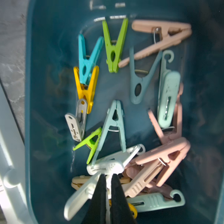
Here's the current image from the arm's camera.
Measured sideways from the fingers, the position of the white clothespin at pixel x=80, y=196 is 2.8 cm left.
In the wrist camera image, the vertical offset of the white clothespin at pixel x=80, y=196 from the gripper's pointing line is 3.6 cm down.
